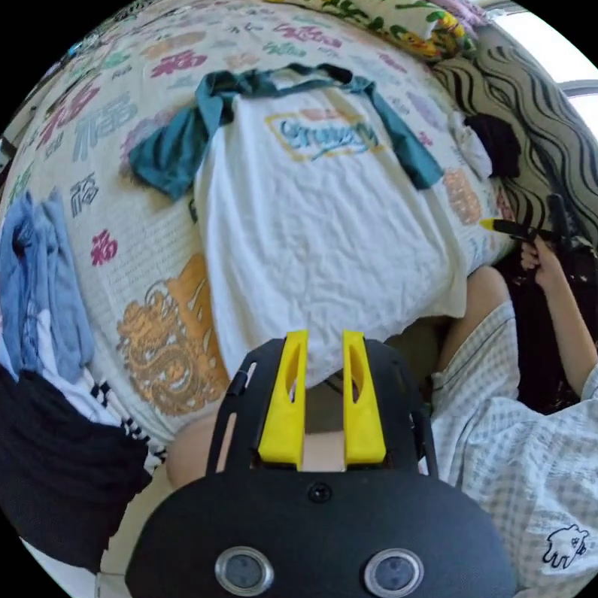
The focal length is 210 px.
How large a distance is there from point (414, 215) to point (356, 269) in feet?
0.66

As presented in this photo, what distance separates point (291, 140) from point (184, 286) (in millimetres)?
300

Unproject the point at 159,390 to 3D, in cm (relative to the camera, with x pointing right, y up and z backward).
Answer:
(-20.3, -12.1, -24.8)

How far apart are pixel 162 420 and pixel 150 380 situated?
0.06 metres

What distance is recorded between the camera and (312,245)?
0.32 meters

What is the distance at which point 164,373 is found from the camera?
25.5 cm

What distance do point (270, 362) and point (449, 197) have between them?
615 millimetres

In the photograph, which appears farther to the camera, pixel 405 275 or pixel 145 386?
pixel 405 275

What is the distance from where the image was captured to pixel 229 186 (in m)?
0.29

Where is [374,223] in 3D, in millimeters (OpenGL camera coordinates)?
(130, 139, -352)

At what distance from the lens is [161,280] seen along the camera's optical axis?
0.27 meters

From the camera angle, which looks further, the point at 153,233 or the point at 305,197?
the point at 305,197

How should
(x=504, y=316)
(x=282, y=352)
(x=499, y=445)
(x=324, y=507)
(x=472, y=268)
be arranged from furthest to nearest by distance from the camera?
(x=472, y=268) → (x=504, y=316) → (x=499, y=445) → (x=282, y=352) → (x=324, y=507)

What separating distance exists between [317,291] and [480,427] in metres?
0.39

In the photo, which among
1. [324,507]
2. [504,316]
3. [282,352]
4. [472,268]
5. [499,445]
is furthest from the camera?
[472,268]

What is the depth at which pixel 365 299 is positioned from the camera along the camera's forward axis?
33.4cm

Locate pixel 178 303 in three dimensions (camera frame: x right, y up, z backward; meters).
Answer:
(-0.168, -0.002, -0.271)

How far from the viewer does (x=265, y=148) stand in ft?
1.02

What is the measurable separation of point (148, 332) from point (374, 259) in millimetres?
367

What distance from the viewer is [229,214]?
291 mm

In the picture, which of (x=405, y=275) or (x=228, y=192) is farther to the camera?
(x=405, y=275)

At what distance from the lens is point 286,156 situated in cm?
31.9

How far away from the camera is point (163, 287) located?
10.49 inches
